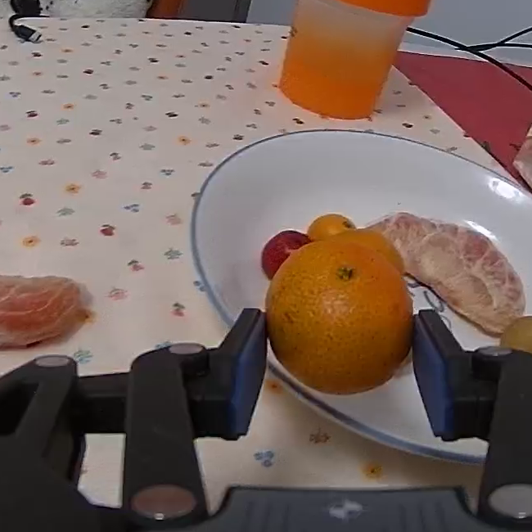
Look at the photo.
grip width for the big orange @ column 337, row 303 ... 4 centimeters
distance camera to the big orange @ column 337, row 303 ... 14 centimeters
